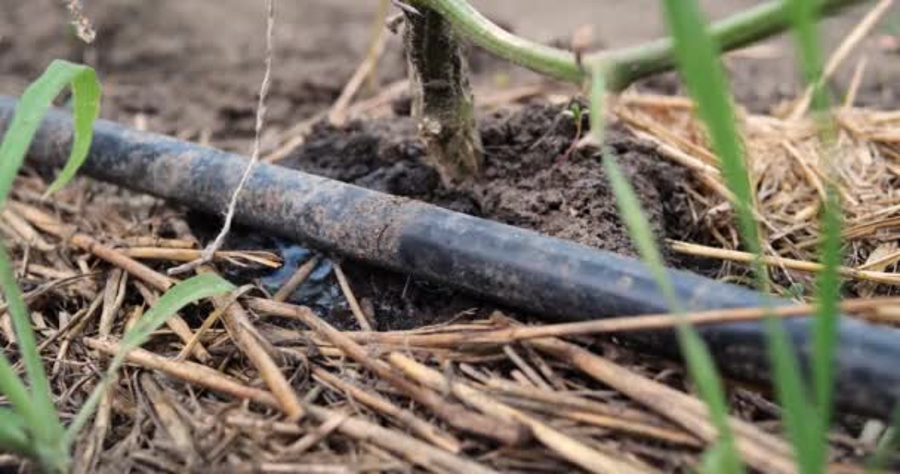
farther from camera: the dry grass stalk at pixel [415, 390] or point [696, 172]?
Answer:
Point [696, 172]
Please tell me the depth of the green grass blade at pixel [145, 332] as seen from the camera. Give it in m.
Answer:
Around 0.290 m
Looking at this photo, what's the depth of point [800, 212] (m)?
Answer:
Around 0.367 m
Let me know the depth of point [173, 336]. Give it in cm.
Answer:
Around 33.0 cm
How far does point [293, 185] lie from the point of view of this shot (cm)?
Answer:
Around 34.8 cm
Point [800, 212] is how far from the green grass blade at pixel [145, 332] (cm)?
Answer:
Around 19.1 cm
